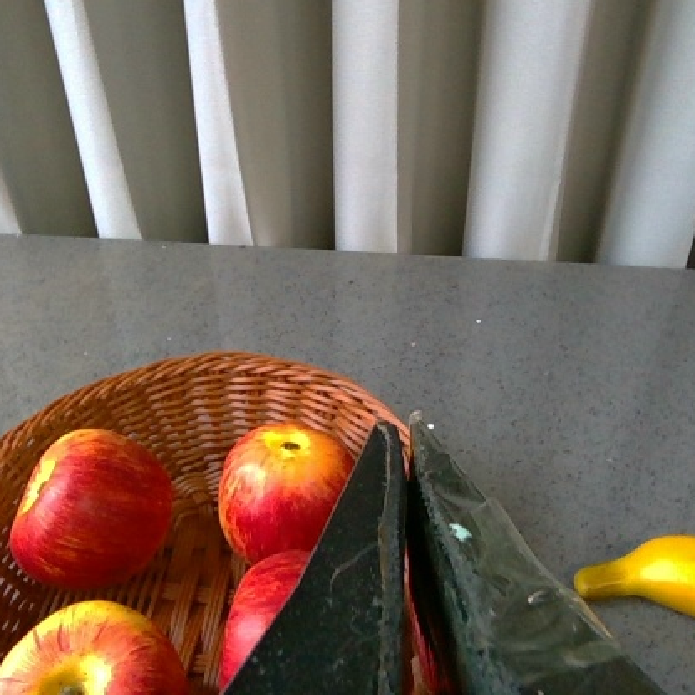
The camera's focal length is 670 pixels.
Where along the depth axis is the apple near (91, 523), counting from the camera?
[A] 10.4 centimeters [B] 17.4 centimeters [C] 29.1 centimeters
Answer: [C]
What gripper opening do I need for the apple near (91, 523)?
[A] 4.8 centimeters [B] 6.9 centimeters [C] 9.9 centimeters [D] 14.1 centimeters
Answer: [B]
